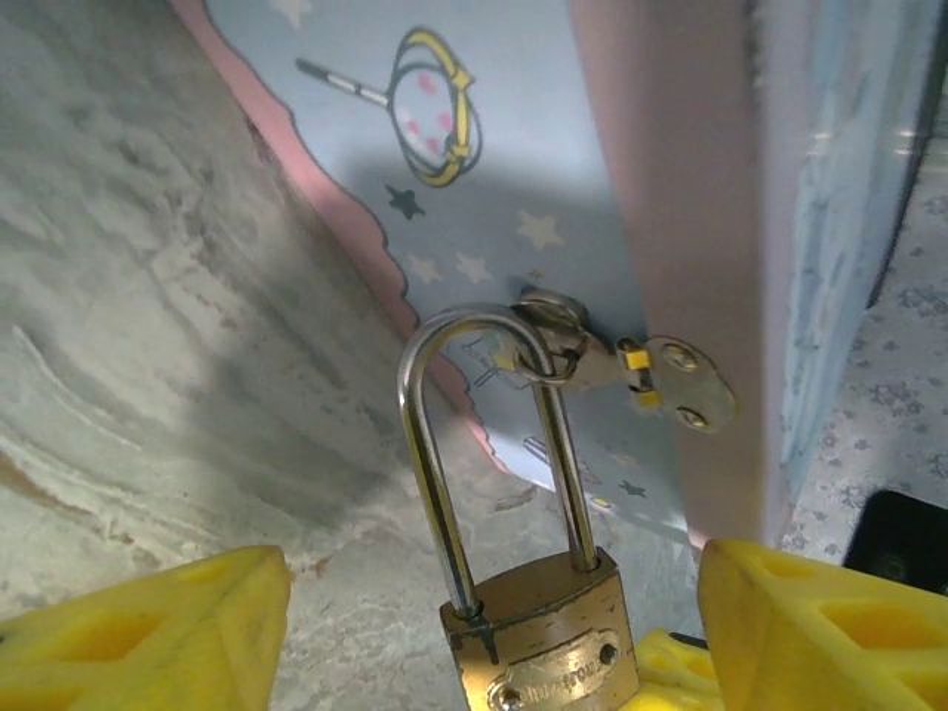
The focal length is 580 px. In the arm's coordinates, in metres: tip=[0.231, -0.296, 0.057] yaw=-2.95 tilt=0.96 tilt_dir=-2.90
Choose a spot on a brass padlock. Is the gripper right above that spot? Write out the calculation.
Brass padlock: pixel (541, 633)
Where the gripper would land: (315, 484)
Error right in the picture ≈ 0.002 m
Error up in the picture ≈ -0.010 m
Picture right, in the arm's axes = (cos(yaw), sin(yaw)) = (cos(-2.95), sin(-2.95)) = (-0.982, -0.190)
Picture up, in the arm's axes = (-sin(yaw), cos(yaw)) = (0.190, -0.982)
Move = error right × picture right + error up × picture up = 0.002 × (-0.982, -0.190) + (-0.010) × (0.190, -0.982) = (-0.004, 0.009) m
New position = tip + move = (0.231, -0.296) + (-0.004, 0.009) = (0.227, -0.287) m
Distance to move = √((-0.004)² + 0.009²) = 0.010 m
Lined up (within 0.02 m)? 0.010 < 0.02, so yes
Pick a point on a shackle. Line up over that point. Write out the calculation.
Shackle: pixel (492, 317)
Where the gripper would land: (315, 484)
Error right in the picture ≈ 0.010 m
Error up in the picture ≈ 0.039 m
Picture right, in the arm's axes = (cos(yaw), sin(yaw)) = (cos(-2.95), sin(-2.95)) = (-0.982, -0.190)
Picture up, in the arm's axes = (-sin(yaw), cos(yaw)) = (0.190, -0.982)
Move = error right × picture right + error up × picture up = 0.010 × (-0.982, -0.190) + 0.039 × (0.190, -0.982) = (-0.002, -0.040) m
New position = tip + move = (0.231, -0.296) + (-0.002, -0.040) = (0.229, -0.336) m
Distance to move = √((-0.002)² + (-0.040)²) = 0.040 m
Lined up to begin with (within 0.02 m)? 0.040 ≥ 0.02, so no
